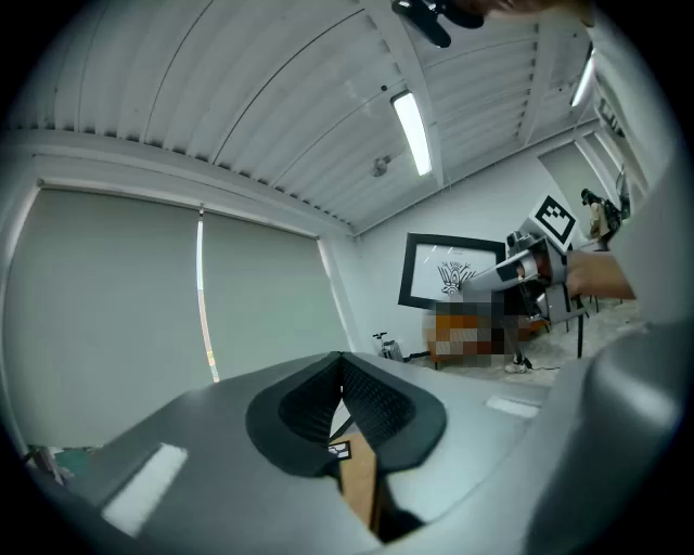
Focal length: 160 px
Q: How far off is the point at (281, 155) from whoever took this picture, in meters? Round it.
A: 1.41
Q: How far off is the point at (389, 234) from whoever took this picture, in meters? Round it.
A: 3.04
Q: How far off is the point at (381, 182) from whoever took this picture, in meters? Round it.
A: 2.29
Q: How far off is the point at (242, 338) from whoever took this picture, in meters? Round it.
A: 1.21
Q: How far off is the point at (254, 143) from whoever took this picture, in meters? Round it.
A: 1.17
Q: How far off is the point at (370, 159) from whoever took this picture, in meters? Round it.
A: 1.82
